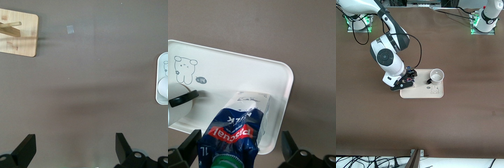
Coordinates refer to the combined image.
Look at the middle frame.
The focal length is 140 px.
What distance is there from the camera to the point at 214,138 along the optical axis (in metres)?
0.134

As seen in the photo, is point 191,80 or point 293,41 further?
point 191,80

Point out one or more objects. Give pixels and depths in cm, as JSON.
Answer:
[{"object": "gable-top milk carton", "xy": [240, 131], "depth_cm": 14.4}]

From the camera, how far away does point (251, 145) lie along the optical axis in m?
0.125

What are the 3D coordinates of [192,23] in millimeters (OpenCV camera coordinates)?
(-130, -134, 298)

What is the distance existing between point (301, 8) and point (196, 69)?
0.256 m

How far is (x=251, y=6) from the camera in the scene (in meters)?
0.273

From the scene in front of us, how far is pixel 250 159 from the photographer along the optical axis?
125 millimetres

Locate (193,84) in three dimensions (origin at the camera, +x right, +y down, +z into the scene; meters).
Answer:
(-0.140, 0.000, 0.323)

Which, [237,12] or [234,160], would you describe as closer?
[234,160]

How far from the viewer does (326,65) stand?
0.887ft

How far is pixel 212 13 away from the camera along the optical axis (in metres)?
0.287

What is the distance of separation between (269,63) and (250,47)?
54 mm

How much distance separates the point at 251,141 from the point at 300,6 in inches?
10.23

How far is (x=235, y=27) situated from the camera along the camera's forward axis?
28.5cm

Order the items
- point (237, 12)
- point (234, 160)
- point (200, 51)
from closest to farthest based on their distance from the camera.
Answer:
point (234, 160)
point (237, 12)
point (200, 51)

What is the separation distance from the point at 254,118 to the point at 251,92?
12.6 centimetres

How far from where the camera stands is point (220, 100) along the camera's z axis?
31.8cm
